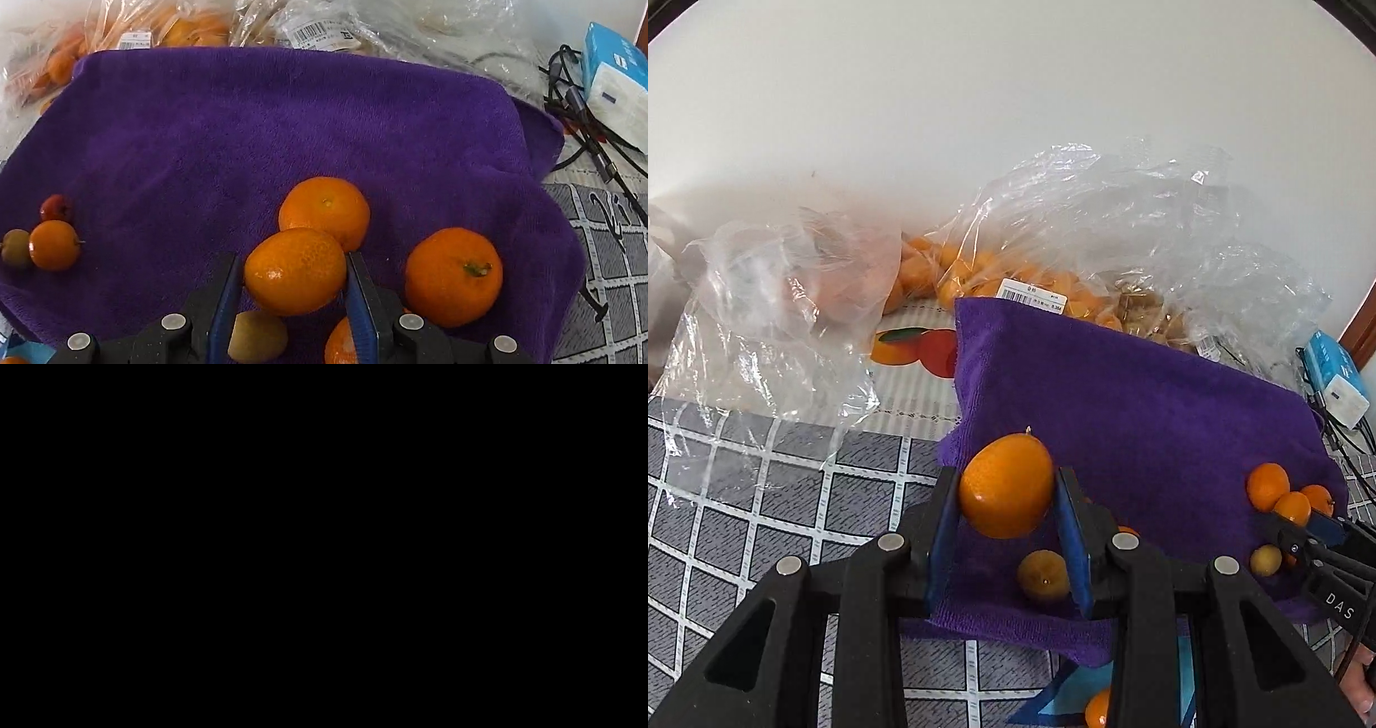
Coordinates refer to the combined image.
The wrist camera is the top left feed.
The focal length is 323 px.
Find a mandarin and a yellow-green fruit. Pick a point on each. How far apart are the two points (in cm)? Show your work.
Mandarin: at (295, 271), depth ≈ 10.0 cm
Yellow-green fruit: at (257, 338), depth ≈ 11.0 cm
Difference across the image ≈ 3.3 cm
Depth difference = 11.0 - 10.0 = 1.0 cm
Distance = √(difference across the image² + depth difference²) = √(3.3² + 1.0²) = 3.4 cm
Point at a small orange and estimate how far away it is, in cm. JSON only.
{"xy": [54, 244], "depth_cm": 13.9}
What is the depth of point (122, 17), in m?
0.273
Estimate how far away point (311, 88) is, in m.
0.205
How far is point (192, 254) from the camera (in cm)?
15.5
